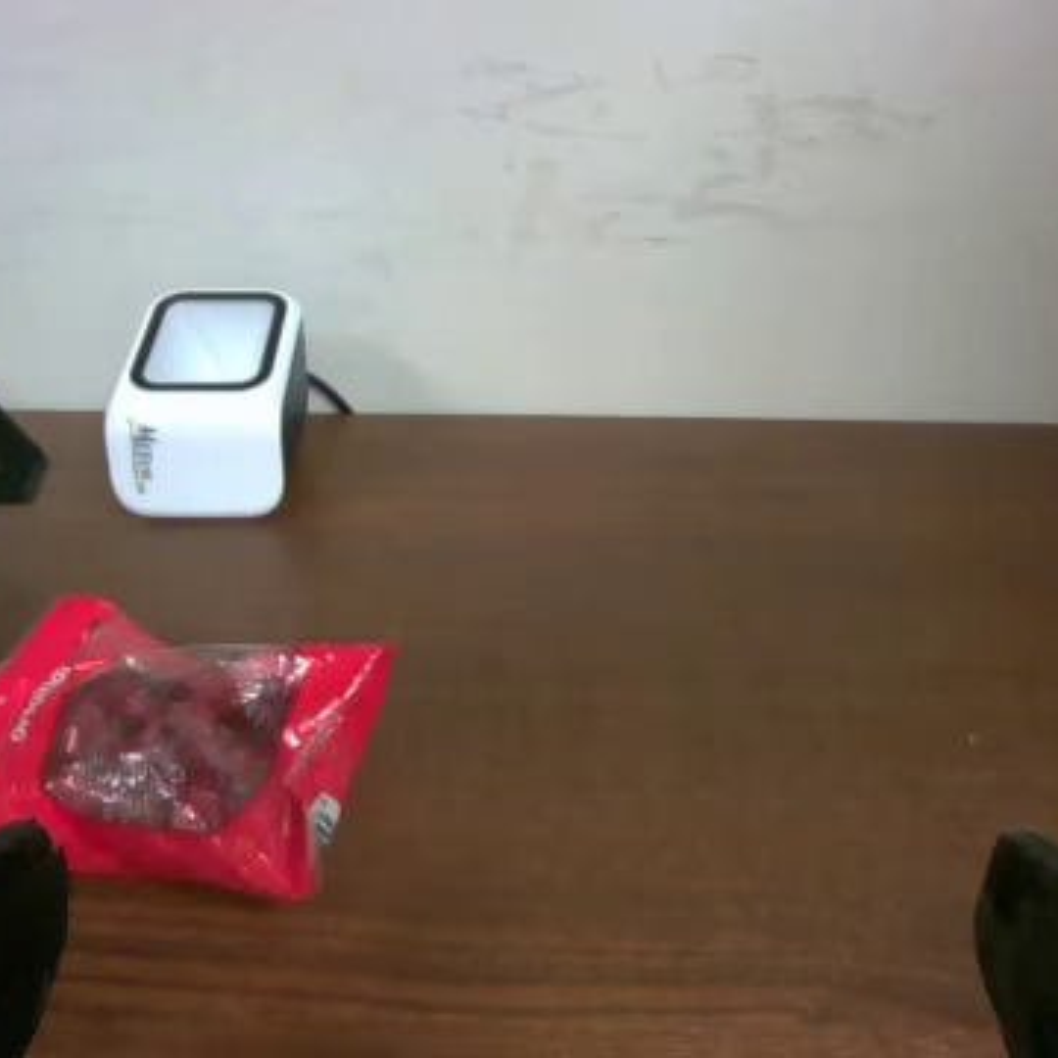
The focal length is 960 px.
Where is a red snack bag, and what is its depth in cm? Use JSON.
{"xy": [177, 750], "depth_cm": 29.0}
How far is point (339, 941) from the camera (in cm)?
28.0
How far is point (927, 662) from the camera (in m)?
0.40
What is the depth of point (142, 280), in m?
0.59
